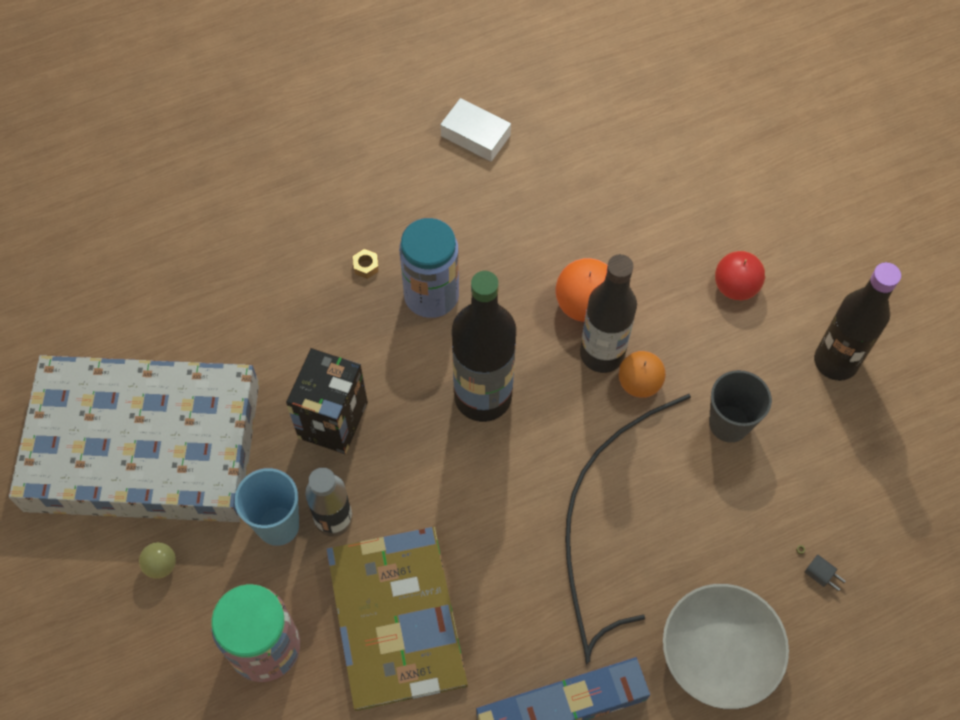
Let me check the distance from the ball at pixel (157, 560) to point (377, 219).
Options: 0.3 m | 2.5 m | 1.2 m | 0.6 m
0.6 m
Depth reading at the bottle at pixel (857, 325)?
Options: 4.8 m | 0.9 m | 2.7 m | 1.6 m
1.6 m
Depth estimate for point (155, 432), please.
Options: 0.9 m | 1.6 m
1.6 m
Estimate the distance between the camera and the ball at pixel (157, 560).
Options: 0.8 m | 1.5 m
1.5 m
Okay, point (761, 125) versus point (807, 626): which one's closer to the camera?
Options: point (761, 125) | point (807, 626)
point (807, 626)
Work out whether point (395, 645) or point (377, 219) is the more distant one.
Options: point (377, 219) | point (395, 645)
point (377, 219)
What's the range from the camera to point (545, 416)?
Options: 1.7 m | 1.0 m | 0.6 m | 0.3 m
1.7 m
